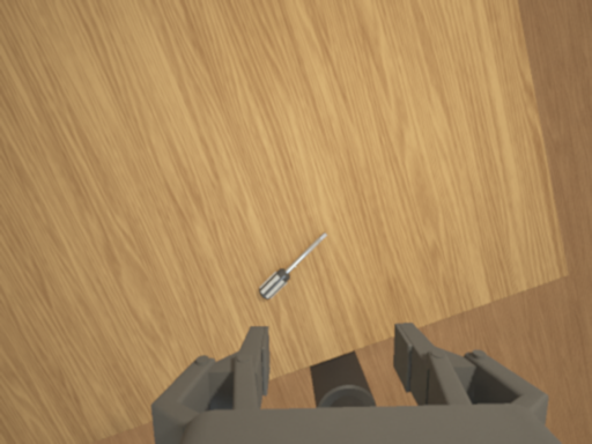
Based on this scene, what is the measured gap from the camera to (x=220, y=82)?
1.352ft

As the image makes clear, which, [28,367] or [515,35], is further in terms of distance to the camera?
[28,367]

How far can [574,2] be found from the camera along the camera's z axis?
1.179 m

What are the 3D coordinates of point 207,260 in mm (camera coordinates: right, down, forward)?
(-121, 53, 455)

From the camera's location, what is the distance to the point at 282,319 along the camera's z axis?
47.9 cm

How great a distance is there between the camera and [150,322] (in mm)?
468

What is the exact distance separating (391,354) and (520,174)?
3.759 ft

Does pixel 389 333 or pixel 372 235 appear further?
pixel 389 333

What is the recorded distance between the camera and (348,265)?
46.8 cm

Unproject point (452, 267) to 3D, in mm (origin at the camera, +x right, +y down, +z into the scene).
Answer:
(225, 66, 478)

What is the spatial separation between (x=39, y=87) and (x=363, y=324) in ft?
1.711

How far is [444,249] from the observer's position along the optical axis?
47.2 cm

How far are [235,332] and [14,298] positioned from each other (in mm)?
300

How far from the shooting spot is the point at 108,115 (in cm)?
41.2

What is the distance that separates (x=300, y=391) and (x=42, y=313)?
1191mm

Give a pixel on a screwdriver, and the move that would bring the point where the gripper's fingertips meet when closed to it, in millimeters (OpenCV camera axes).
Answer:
(285, 274), offset (-31, 13, 291)

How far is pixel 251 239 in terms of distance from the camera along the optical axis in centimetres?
45.3

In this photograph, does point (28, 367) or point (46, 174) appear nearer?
point (46, 174)
